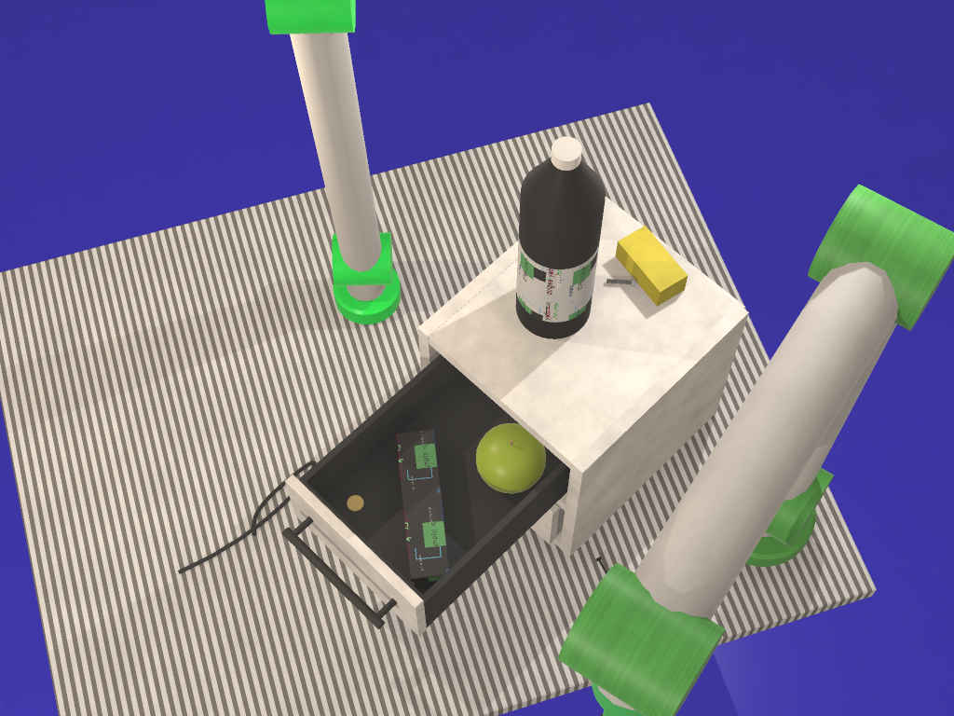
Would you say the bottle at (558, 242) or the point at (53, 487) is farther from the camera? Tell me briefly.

Farther: the point at (53, 487)

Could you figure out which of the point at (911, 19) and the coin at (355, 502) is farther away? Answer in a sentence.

The point at (911, 19) is further away.

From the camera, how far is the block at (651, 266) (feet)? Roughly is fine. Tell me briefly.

Roughly 6 ft.

